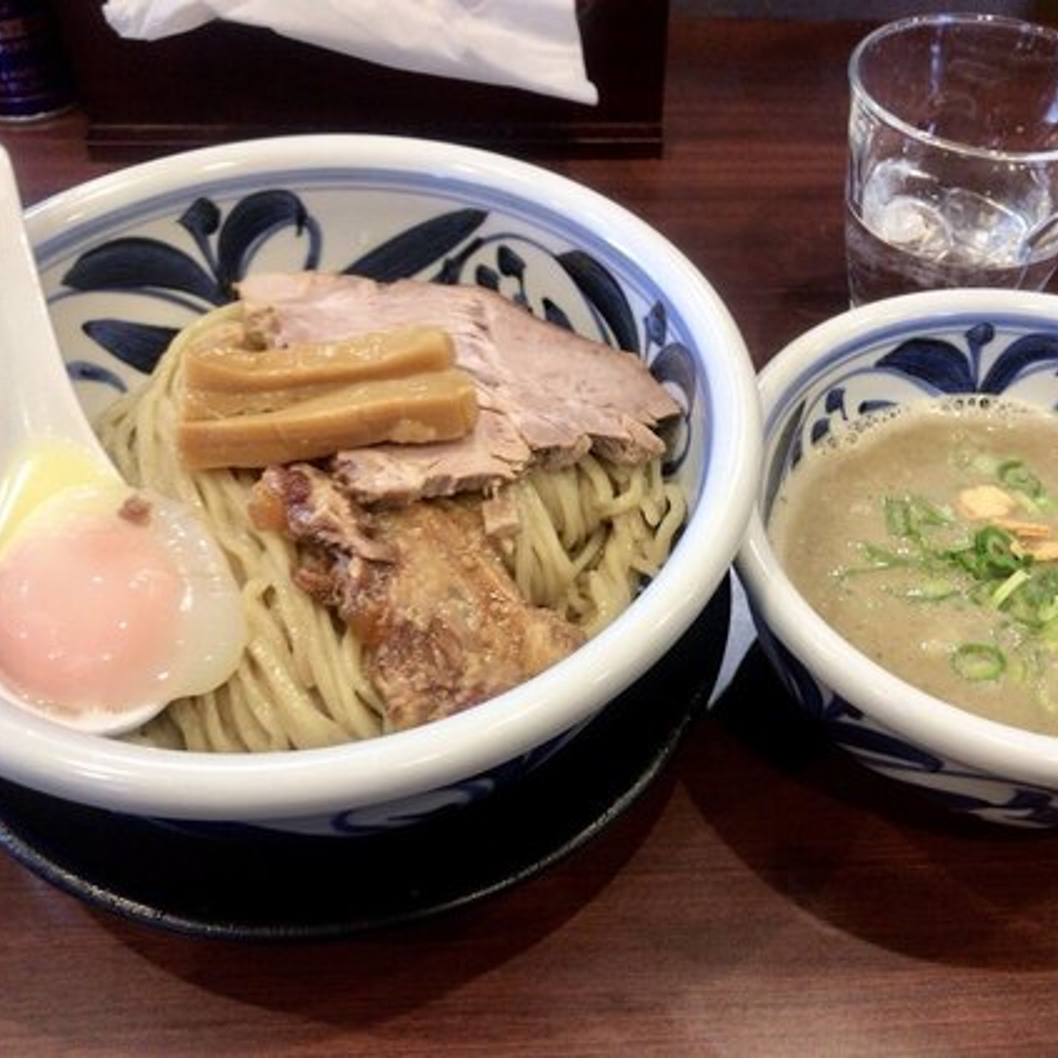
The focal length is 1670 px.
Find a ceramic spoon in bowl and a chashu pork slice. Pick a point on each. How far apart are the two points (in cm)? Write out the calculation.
Ceramic spoon in bowl: at (66, 511), depth ≈ 33.8 cm
Chashu pork slice: at (503, 363), depth ≈ 36.2 cm
Gap across the image ≈ 9.2 cm
Depth gap = 36.2 − 33.8 = 2.4 cm
Total distance = √(gap across the image² + depth gap²) = √(9.2² + 2.4²) = 9.5 cm
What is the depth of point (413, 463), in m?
0.339
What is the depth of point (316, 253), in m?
0.396
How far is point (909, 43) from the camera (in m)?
0.468
